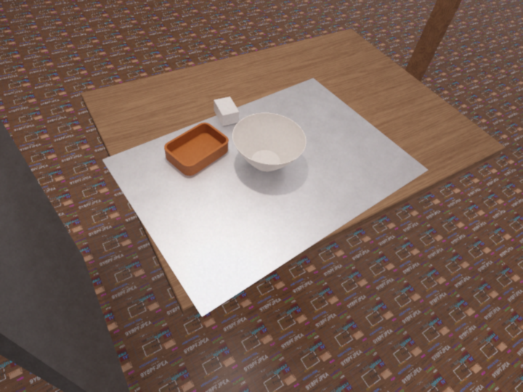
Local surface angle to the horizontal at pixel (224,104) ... 0°
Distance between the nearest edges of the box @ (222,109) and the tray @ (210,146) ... 4.1 cm
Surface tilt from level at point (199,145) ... 0°
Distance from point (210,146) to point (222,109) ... 10.8 cm
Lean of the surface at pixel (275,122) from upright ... 28°
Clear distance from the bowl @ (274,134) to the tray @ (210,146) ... 3.1 cm
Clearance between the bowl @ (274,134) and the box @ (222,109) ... 7.5 cm
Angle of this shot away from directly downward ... 38°
